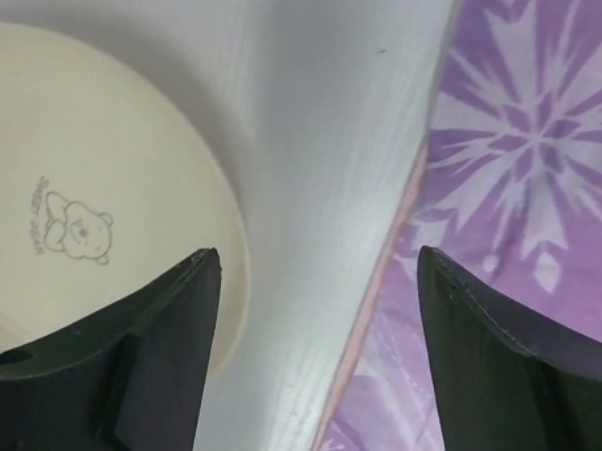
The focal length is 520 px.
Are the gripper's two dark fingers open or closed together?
Open
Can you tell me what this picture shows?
A gripper's two dark fingers are seen over a pale surface with a round cream-colored item bearing a small bear drawing on the left, and a purple patterned surface on the right.
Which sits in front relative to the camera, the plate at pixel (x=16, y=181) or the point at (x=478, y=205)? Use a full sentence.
Comparing the plate at pixel (x=16, y=181) with the point at (x=478, y=205), the nearer to the camera is the point at (x=478, y=205).
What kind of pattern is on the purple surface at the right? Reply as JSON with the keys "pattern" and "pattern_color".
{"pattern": "starburst or flower-like shapes", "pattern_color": "white and light purple"}
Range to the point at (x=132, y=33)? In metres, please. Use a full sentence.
Seen from the camera, the point at (x=132, y=33) lies at a depth of 0.218 meters.
